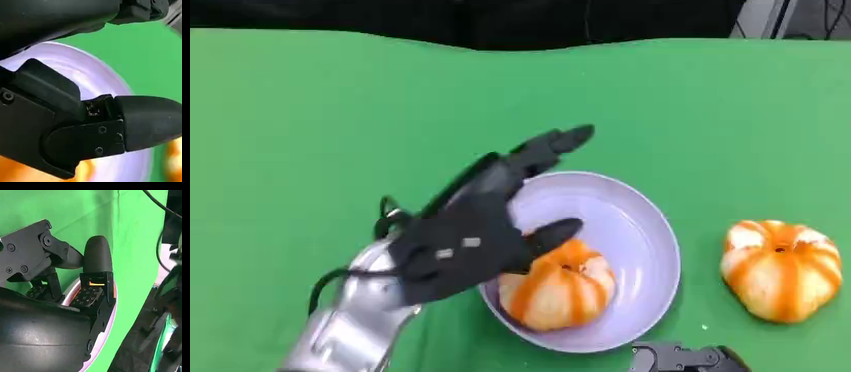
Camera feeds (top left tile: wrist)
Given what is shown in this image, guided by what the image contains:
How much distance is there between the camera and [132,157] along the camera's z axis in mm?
267

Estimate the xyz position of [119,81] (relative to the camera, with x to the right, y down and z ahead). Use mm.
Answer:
(37, -12, 300)

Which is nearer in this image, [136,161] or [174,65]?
[136,161]

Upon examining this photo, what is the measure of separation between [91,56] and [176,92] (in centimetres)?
19.6

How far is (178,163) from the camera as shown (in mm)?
283

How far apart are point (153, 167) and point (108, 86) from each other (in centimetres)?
11.9

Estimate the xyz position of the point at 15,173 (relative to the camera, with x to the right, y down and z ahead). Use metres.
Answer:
(-0.050, 0.055, 0.164)

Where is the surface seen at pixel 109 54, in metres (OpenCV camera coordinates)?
(0.029, -0.058, 0.364)

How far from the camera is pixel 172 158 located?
290mm

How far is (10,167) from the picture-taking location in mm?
163

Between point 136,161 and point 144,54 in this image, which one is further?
point 144,54

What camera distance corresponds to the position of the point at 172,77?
428 mm

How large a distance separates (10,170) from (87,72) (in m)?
0.165

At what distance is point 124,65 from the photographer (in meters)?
0.370

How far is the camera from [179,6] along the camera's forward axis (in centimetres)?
94.6

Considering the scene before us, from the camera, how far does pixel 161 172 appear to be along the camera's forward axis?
0.293 meters

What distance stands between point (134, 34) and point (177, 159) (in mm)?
254

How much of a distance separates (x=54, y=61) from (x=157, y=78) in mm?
197

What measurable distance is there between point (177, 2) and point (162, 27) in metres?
0.517

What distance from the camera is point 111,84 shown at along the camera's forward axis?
30.2cm
